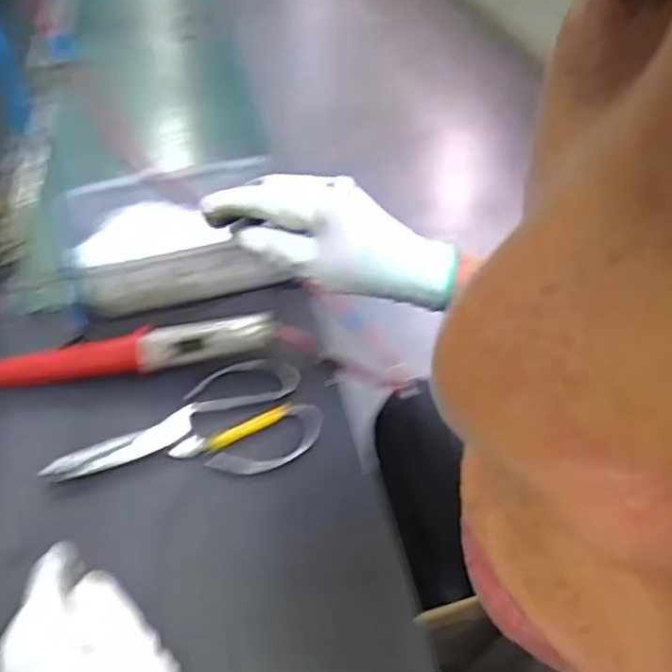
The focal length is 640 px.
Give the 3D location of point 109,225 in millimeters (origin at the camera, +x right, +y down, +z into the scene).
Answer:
(-239, -116, 673)

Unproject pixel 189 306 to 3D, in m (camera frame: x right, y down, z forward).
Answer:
(-0.144, -0.029, 0.628)

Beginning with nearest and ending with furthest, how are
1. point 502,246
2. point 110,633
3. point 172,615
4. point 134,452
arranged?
point 110,633 < point 172,615 < point 134,452 < point 502,246

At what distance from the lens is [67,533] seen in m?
0.438

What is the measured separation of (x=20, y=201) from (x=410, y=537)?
0.612 meters

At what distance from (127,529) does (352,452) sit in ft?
0.581

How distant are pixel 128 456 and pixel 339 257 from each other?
0.226 m

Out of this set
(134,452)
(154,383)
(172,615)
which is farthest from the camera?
(154,383)

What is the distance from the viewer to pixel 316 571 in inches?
17.50

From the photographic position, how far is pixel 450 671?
494 mm

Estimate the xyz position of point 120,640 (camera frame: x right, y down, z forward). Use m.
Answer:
(-0.115, 0.162, 0.335)

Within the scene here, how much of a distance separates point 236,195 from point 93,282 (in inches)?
8.25

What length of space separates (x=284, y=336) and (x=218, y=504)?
0.544ft

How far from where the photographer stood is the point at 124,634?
1.106 ft

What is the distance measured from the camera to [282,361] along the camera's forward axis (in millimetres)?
573

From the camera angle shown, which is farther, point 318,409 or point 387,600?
point 318,409

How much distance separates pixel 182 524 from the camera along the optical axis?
45.0 cm

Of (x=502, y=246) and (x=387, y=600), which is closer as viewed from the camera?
(x=387, y=600)

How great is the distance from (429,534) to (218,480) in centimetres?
36.3

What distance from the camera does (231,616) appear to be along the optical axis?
42.5cm

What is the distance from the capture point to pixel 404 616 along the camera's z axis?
43.6cm

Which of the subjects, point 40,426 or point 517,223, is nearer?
point 40,426

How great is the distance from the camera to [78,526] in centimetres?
44.3
